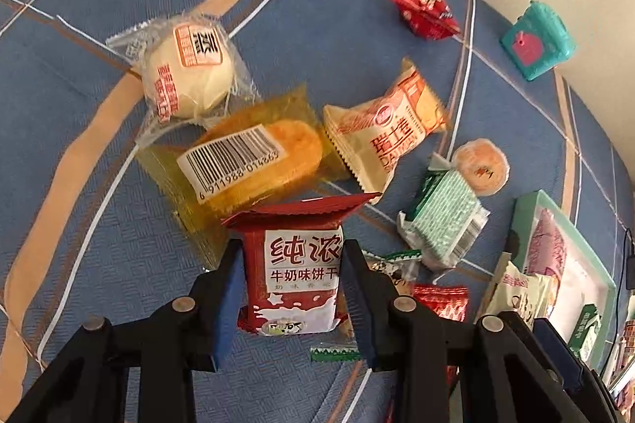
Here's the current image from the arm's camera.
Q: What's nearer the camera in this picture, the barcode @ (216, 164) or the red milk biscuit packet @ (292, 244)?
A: The red milk biscuit packet.
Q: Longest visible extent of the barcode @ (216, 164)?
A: 0.047 m.
